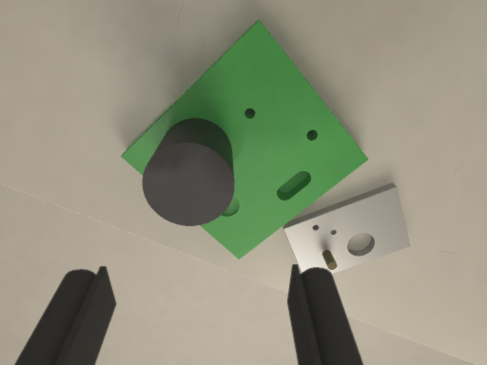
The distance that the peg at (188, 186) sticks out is 6.1 cm.
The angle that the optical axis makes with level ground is 66°.
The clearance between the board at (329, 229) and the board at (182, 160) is 0.7 cm.
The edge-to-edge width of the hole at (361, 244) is 2.5 cm.
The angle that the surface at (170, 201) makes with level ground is 0°.
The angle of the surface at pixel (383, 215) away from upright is 90°.
